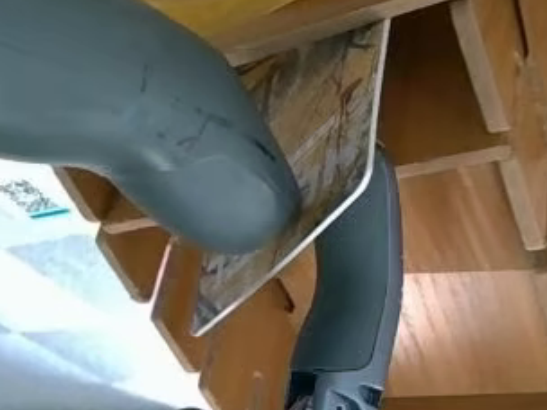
The picture puts point <267, 387> at a depth of 22.1 centimeters.
From where the picture was taken, point <506, 353> is about 22.3 centimeters away.
Of point <421, 326> and point <128, 356>, the more remote from the camera is point <128, 356>.
Between point <267, 387> and point <423, 198>, the distance is 7.8 centimeters.
In camera coordinates, point <396, 106> has a depth of 15.8 centimeters.
The camera is separated from point <423, 198> by 17.8 centimeters.
